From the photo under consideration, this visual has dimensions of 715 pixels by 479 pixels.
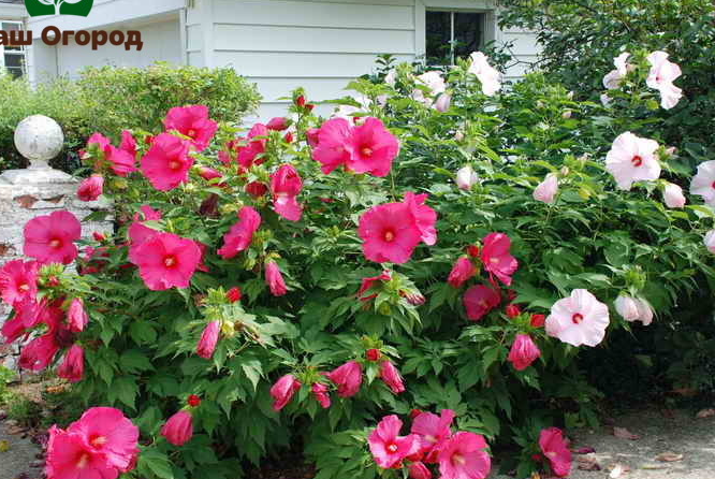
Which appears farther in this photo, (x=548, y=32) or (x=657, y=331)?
(x=548, y=32)

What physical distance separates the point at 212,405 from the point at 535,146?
1774 millimetres

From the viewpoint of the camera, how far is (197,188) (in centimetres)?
294

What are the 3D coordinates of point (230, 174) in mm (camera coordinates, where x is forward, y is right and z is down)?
(2941, -461, -236)

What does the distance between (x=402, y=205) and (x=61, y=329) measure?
47.9 inches

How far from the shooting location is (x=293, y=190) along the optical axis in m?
2.75

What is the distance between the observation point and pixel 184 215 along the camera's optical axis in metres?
3.00

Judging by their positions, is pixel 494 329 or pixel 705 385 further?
pixel 705 385

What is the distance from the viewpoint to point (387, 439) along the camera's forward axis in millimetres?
2473

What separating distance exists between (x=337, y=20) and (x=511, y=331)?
16.6 ft

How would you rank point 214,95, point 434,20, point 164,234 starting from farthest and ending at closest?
point 434,20, point 214,95, point 164,234

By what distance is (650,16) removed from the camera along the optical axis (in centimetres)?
390

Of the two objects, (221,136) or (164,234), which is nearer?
(164,234)

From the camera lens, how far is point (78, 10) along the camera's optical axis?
993 cm

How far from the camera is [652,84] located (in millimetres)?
3193

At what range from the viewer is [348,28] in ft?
23.9

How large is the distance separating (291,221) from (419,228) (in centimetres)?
51

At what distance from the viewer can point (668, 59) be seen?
3728mm

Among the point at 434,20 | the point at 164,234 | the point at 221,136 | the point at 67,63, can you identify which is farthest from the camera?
the point at 67,63

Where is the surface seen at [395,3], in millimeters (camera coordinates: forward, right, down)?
(7451, 351, -2170)

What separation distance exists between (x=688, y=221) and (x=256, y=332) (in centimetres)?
169

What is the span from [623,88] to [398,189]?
3.73 feet

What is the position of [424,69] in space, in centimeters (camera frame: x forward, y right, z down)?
(592, 49, -124)
